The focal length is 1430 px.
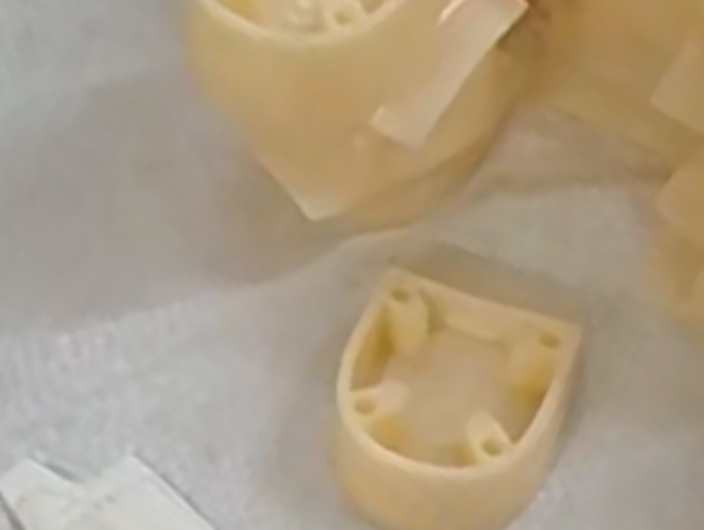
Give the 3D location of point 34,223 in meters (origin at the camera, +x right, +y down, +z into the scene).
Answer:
(-0.074, -0.009, 0.341)

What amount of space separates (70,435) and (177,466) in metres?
0.024

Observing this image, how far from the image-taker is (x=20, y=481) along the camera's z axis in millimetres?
305

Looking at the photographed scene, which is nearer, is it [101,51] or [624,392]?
[624,392]

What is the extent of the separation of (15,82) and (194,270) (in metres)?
0.073

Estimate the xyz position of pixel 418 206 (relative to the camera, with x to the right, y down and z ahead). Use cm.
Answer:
(1.6, -1.4, 34.2)

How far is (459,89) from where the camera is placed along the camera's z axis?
0.998 feet

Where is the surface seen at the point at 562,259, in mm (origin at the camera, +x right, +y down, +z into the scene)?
(49, -1, 334)

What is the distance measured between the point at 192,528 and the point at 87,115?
0.371ft

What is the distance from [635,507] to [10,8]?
204 millimetres

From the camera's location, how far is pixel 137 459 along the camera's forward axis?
0.308 m

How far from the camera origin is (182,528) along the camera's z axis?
0.983 ft

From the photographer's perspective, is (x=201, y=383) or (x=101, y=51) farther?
(x=101, y=51)

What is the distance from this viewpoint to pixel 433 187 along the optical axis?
1.127ft

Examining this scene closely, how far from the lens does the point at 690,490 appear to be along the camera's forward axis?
0.294 m

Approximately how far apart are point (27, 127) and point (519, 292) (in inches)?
5.00

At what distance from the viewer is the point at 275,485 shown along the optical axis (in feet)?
0.999

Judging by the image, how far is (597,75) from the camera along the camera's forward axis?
0.354 meters

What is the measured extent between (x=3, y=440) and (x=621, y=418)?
13.4 centimetres

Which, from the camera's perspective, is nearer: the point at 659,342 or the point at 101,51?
the point at 659,342

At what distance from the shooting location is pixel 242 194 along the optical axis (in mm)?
343
